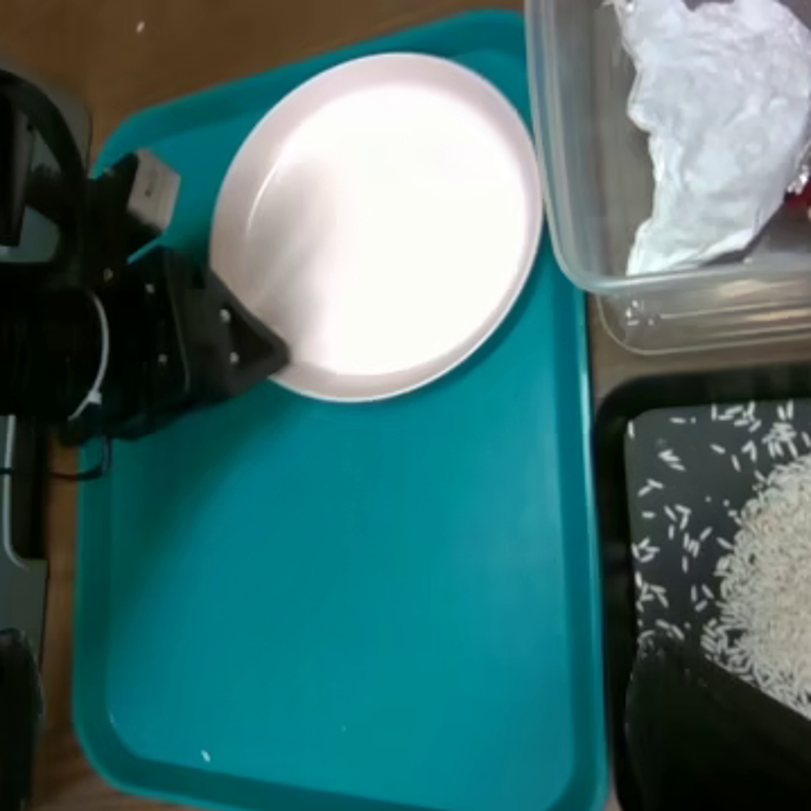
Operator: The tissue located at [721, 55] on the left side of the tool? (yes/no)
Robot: No
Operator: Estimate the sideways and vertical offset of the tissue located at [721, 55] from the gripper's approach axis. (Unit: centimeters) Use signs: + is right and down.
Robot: (16.2, -7.8)
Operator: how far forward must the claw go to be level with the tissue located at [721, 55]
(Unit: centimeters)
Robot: 26.6
